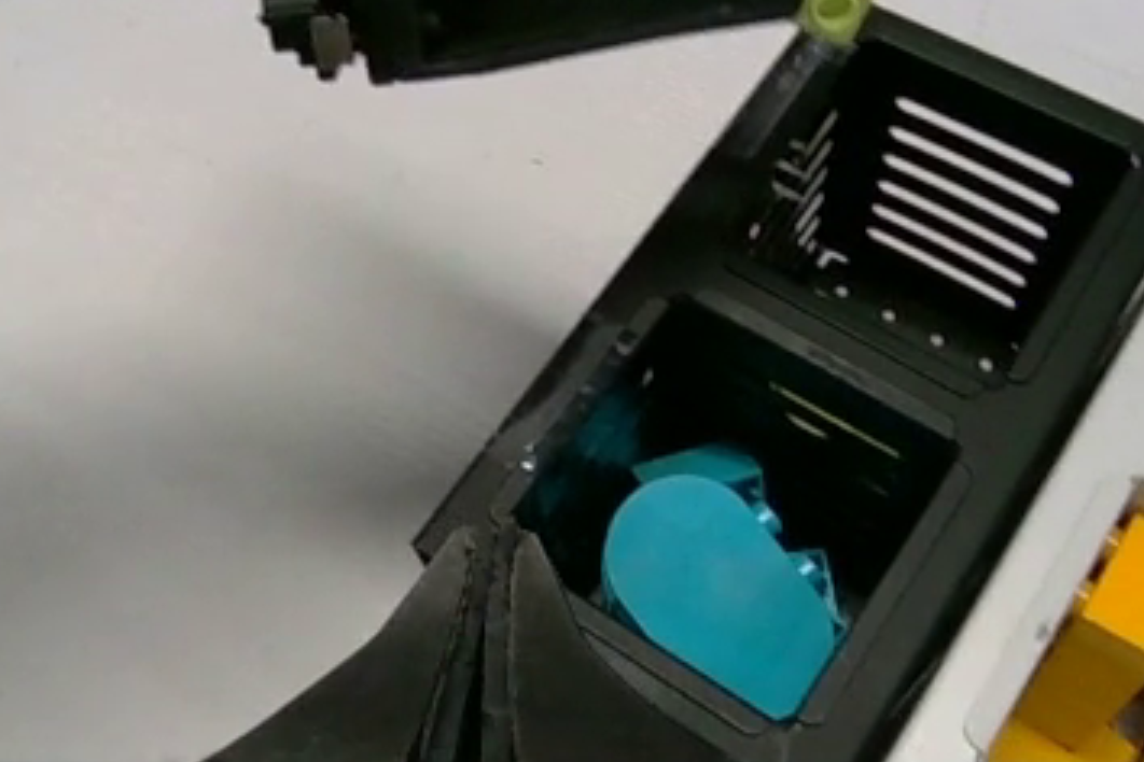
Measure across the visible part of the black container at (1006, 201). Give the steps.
True span ≈ 10.7 cm
Edges: (627, 263), (1030, 495)
Span in the image = sqrt((1030 - 627)^2 + (495 - 263)^2) = 465 px
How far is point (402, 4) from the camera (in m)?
0.225
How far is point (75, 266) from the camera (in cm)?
48.2
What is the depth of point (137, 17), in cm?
53.1
